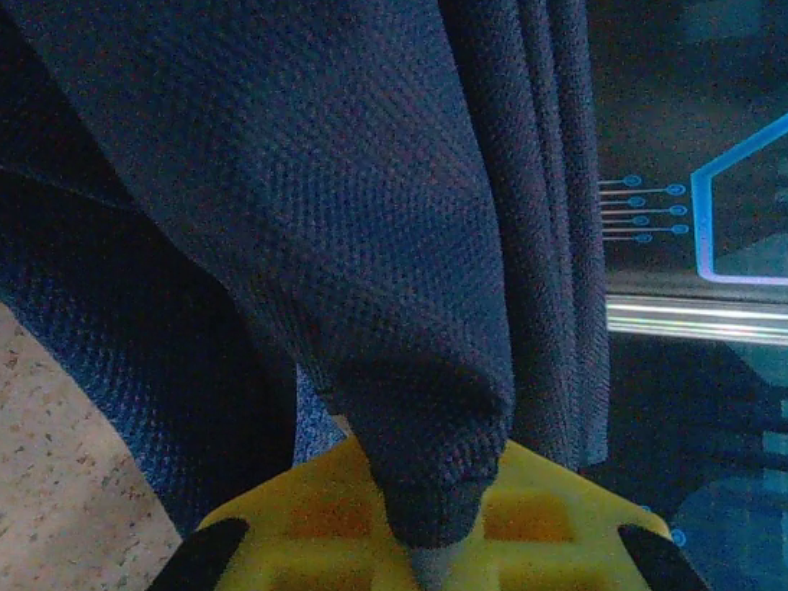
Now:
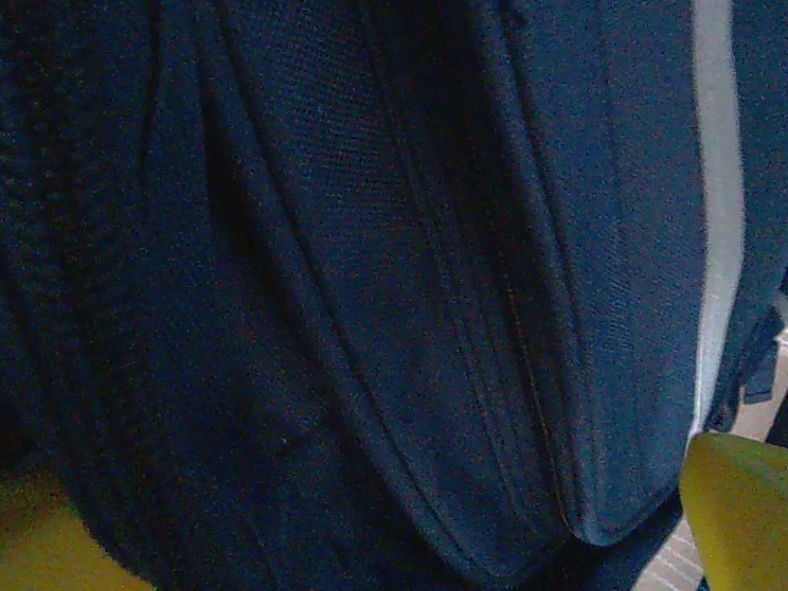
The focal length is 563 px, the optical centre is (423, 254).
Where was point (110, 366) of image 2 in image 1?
moved
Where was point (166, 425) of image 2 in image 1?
moved
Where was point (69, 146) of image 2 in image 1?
moved
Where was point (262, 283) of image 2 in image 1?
moved
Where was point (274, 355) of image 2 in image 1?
moved
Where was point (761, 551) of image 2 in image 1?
on the gripper
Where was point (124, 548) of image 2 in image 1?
on the gripper
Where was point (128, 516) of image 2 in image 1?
on the gripper
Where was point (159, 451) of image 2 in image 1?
on the gripper
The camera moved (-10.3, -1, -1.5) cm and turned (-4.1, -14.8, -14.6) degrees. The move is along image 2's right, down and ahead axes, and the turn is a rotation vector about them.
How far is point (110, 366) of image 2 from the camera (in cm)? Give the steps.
Match in image 1: it moved, so can't triangulate
Depth ≈ 6.1 cm
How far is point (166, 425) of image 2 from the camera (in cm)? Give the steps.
Match in image 1: it moved, so can't triangulate
Depth ≈ 6.7 cm
